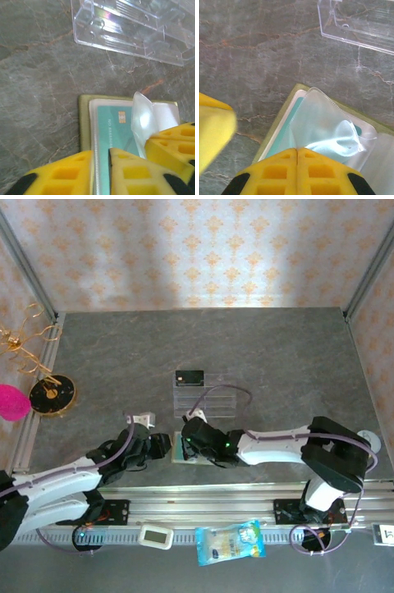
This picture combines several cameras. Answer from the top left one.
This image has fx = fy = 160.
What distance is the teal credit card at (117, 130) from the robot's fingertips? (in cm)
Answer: It's 5.4 cm.
